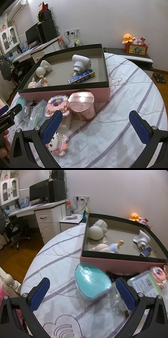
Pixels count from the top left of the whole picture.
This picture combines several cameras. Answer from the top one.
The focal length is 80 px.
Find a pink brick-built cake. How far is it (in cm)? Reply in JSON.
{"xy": [57, 104], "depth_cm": 13.0}
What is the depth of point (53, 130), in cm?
7.4
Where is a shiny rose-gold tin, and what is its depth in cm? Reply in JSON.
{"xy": [82, 106], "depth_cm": 12.2}
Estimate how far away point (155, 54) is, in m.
1.029
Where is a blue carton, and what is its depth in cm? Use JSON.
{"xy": [82, 76], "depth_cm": 21.5}
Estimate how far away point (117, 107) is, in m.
0.160
